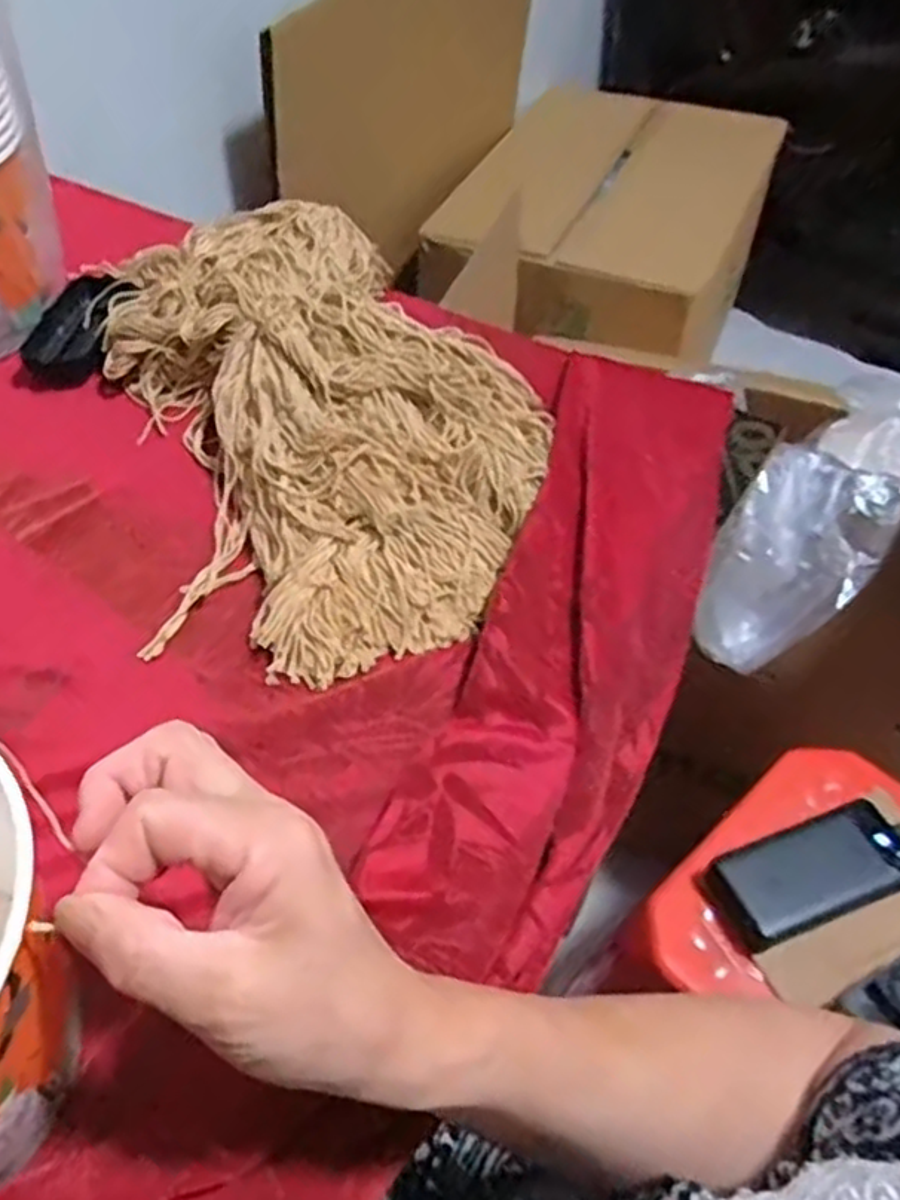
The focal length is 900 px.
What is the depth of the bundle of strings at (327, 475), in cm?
57.7
